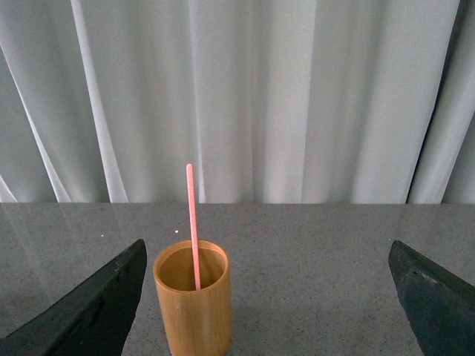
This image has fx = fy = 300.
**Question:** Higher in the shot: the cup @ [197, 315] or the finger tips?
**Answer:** The finger tips are higher in the shot.

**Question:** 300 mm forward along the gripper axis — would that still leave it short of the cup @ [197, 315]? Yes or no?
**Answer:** no

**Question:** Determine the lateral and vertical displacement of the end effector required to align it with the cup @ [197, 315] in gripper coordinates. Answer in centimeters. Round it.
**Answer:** Go 5 cm left and 20 cm down.

